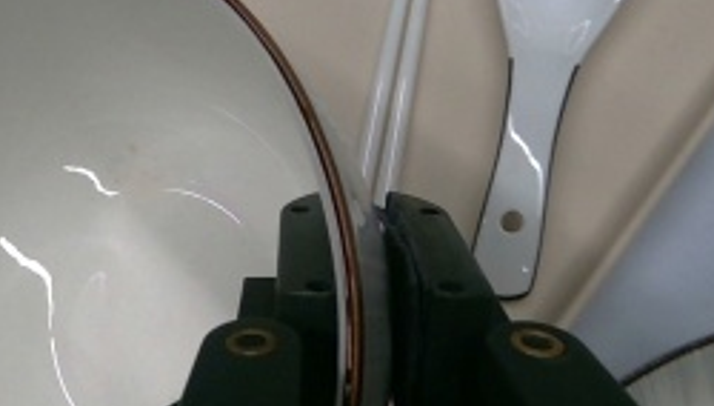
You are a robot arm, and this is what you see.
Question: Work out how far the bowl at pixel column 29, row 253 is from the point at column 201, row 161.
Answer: My estimate is 6 cm.

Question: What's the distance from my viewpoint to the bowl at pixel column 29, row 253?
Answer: Roughly 17 cm.

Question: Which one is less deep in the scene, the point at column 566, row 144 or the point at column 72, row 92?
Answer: The point at column 72, row 92, it seems.

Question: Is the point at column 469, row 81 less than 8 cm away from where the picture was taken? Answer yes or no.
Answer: No.

